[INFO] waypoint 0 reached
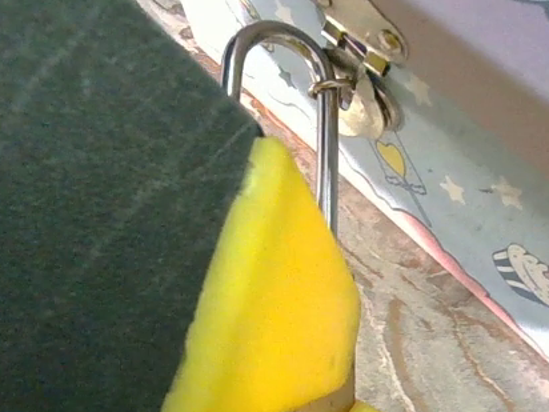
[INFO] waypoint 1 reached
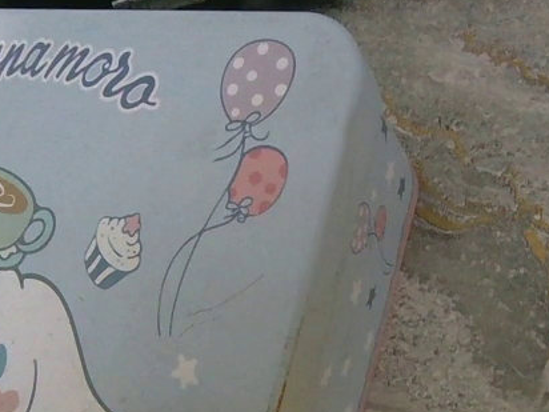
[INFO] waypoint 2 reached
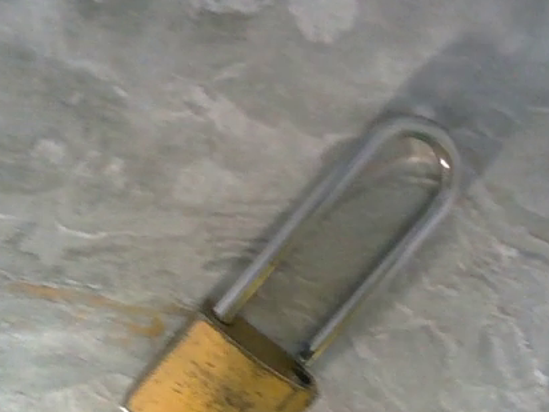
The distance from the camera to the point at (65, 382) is 10.8 centimetres.
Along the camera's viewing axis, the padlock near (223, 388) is 10.2 centimetres out.
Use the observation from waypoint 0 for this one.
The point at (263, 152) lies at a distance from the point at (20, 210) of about 2.6 centimetres.
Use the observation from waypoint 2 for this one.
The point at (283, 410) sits 10.3 centimetres from the camera.
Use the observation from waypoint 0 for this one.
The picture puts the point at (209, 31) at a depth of 16.2 centimetres.
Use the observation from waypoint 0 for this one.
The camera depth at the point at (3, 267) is 4.6 centimetres.
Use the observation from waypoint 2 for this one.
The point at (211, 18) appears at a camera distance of 9.1 centimetres.
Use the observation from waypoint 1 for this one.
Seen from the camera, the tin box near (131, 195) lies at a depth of 10.6 centimetres.
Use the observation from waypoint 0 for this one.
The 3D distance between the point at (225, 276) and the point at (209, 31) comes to 12.0 centimetres.
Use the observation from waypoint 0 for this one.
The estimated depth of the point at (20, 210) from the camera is 4.7 centimetres.
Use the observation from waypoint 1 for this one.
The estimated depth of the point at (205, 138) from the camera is 10.1 centimetres.
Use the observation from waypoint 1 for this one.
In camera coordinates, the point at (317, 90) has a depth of 9.5 centimetres.
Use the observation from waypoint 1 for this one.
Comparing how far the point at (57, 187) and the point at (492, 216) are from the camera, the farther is the point at (492, 216).
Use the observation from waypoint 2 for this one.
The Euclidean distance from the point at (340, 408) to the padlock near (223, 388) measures 3.0 centimetres.
